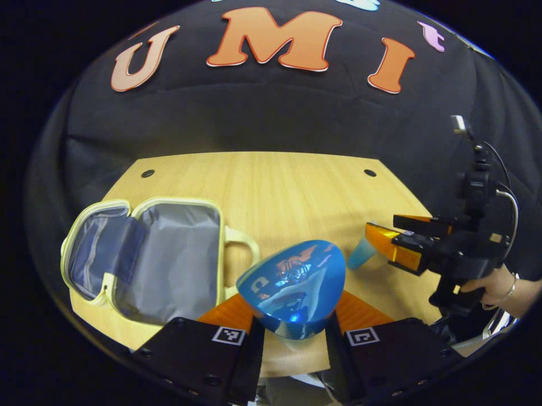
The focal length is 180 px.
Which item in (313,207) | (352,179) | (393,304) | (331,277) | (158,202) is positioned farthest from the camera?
(352,179)

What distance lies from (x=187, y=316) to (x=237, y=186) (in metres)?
0.406

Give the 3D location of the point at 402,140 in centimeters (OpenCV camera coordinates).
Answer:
(51.5, -29.5, 53.9)

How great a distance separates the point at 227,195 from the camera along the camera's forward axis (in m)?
0.492

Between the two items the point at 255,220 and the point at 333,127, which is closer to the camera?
the point at 255,220

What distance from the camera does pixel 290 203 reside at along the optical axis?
1.568 ft

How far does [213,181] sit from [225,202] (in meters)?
0.112

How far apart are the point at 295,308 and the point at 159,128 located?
713mm

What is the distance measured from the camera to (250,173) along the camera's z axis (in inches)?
22.61

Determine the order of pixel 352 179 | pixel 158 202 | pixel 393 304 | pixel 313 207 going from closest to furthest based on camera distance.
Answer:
pixel 393 304
pixel 158 202
pixel 313 207
pixel 352 179

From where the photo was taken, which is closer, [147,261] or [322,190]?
[147,261]

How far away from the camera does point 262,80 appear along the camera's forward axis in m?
0.437

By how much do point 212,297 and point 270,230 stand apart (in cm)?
21.0

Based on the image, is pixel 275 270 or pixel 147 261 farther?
pixel 147 261

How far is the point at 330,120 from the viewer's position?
22.11 inches

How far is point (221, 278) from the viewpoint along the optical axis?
0.823 feet

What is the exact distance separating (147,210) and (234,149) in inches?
16.08

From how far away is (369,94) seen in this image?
45.6 centimetres

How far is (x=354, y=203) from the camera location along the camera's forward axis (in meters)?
0.492

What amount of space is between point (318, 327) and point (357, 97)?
701 millimetres

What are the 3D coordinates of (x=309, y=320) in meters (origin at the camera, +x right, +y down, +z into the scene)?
(0.017, 0.066, 0.070)

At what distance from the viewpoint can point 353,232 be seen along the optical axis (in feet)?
1.336

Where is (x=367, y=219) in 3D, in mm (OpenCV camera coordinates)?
(264, 52, 442)
